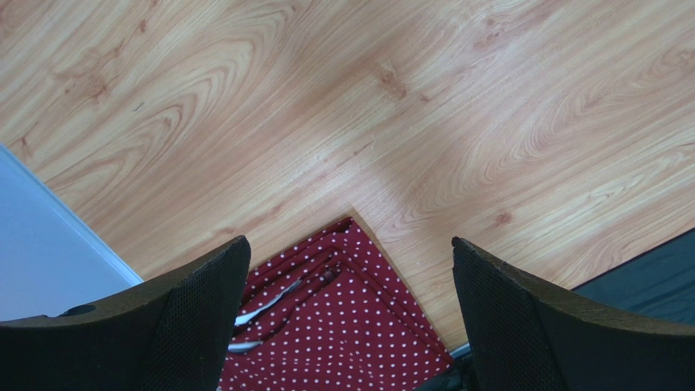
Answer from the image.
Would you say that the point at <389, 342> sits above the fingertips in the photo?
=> no
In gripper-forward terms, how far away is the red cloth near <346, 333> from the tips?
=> 44 mm
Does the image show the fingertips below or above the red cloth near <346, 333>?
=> above
